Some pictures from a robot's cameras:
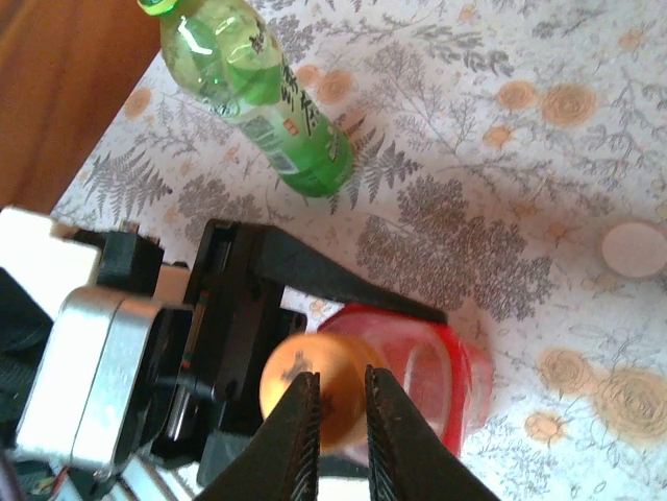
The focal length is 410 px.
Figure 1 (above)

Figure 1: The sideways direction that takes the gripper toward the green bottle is left.
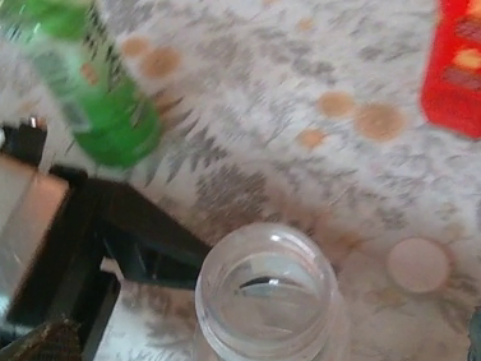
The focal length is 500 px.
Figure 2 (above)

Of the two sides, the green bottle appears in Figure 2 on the left.
